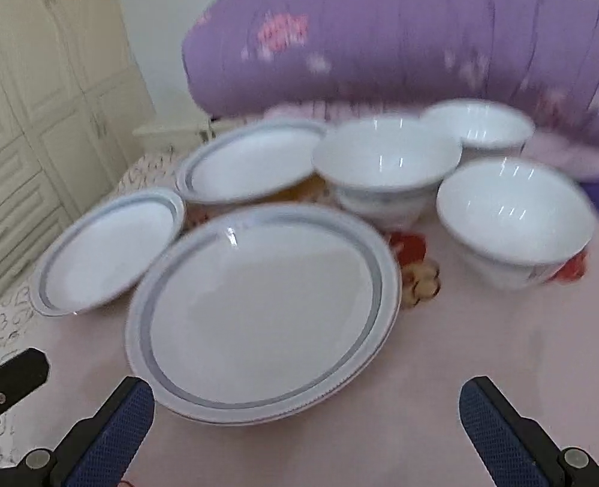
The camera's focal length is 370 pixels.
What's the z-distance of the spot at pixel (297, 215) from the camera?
That's 32.1 centimetres.
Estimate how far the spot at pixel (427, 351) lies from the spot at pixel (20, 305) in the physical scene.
Straight line: 142.3 centimetres.
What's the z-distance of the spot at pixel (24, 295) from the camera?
It's about 111.6 centimetres away.
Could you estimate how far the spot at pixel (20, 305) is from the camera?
107.8 centimetres or so.
